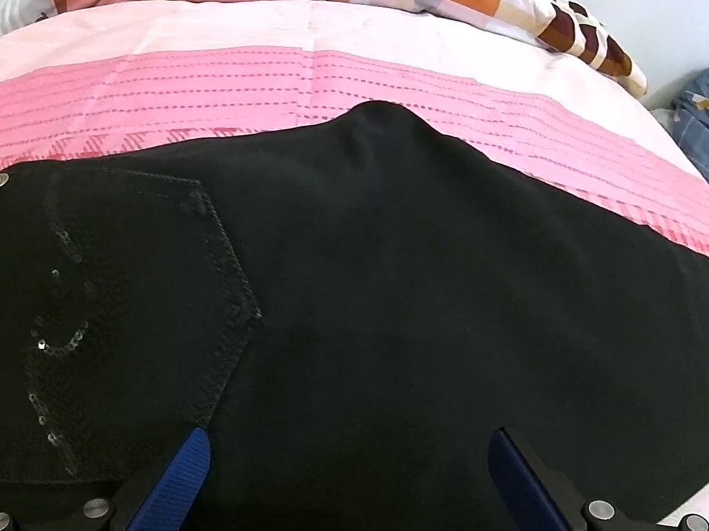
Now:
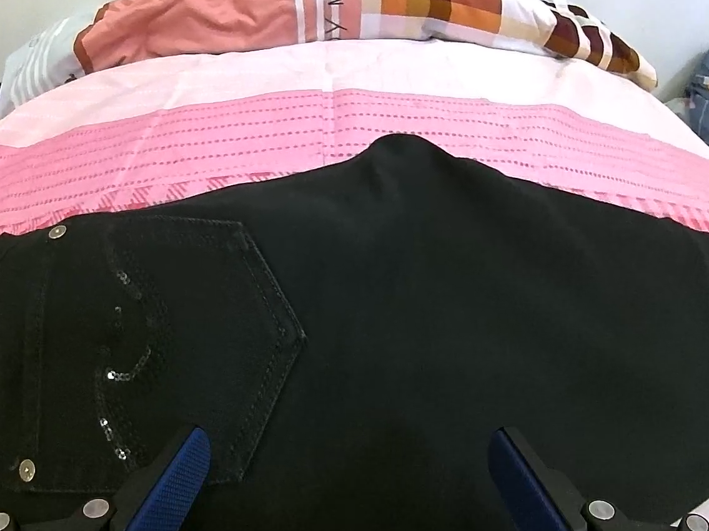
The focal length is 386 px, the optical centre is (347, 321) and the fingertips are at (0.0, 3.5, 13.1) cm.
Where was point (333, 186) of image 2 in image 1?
[304, 149]
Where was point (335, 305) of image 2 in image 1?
[298, 283]
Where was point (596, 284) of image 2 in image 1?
[575, 286]
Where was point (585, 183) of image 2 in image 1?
[568, 179]
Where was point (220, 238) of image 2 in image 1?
[174, 197]
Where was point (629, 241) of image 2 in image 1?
[609, 243]
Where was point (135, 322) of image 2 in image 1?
[73, 289]
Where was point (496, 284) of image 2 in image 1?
[475, 275]
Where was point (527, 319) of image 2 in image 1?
[505, 316]
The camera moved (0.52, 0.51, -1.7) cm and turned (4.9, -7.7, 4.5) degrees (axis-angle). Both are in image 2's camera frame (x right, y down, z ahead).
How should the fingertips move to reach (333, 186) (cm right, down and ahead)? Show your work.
Same point in image 1: (304, 149)
Lens distortion: too large to triangulate
Estimated depth ~ 19.3 cm
Right of the camera ~ -0.7 cm
Down from the camera ~ -7.0 cm
Offset = (right, down, depth) - fingertips = (-0.7, -7.0, 19.3) - (0.0, 3.5, 13.1) = (-0.7, -10.5, 6.2) cm
If I closed now, would that point be between the fingertips? no
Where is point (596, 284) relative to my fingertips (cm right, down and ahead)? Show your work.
Same point in image 1: (575, 286)
Lens distortion: too large to triangulate
Estimated depth ~ 17.6 cm
Right of the camera ~ 13.4 cm
Down from the camera ~ -2.0 cm
Offset = (right, down, depth) - fingertips = (13.4, -2.0, 17.6) - (0.0, 3.5, 13.1) = (13.4, -5.5, 4.5) cm
If I closed now, would that point be between the fingertips? no
